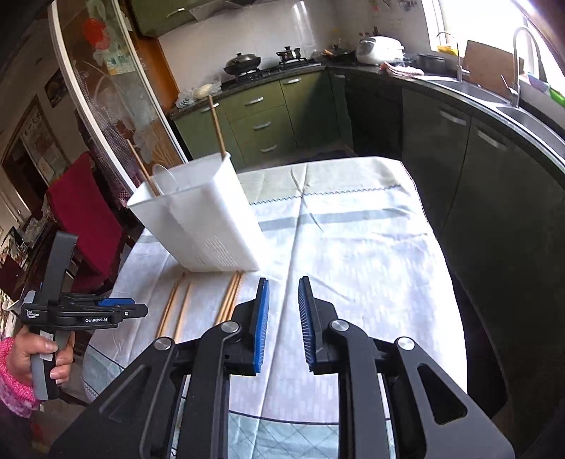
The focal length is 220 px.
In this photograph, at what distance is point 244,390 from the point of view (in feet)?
0.647

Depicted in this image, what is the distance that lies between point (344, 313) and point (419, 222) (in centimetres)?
17.9

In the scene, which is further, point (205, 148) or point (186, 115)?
point (205, 148)

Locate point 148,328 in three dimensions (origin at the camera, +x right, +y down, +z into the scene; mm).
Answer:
(-213, 155, 280)

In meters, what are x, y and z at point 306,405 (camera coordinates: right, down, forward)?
(0.027, 0.178, 0.172)

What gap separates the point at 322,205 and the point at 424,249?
0.596 ft

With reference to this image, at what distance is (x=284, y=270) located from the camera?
0.969 feet

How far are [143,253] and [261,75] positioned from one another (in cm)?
168.0

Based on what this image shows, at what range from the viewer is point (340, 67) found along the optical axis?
1101 millimetres

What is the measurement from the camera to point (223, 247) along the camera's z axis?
26.5 centimetres

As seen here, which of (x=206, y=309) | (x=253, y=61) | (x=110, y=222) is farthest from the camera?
(x=253, y=61)

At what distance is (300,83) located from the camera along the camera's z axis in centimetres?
137.9

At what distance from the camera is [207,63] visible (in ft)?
4.943

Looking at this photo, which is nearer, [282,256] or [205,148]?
[282,256]

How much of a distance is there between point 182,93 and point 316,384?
6.790 feet

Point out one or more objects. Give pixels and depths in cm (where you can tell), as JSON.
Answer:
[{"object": "red-draped chair", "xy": [84, 211]}, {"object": "sink counter", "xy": [494, 102]}, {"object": "clear spoon", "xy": [165, 180]}, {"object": "holder", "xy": [204, 219], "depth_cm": 22.7}, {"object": "table", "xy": [371, 247], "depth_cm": 28.1}]

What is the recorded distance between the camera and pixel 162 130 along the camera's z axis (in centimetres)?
126.3

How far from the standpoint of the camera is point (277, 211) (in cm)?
38.0
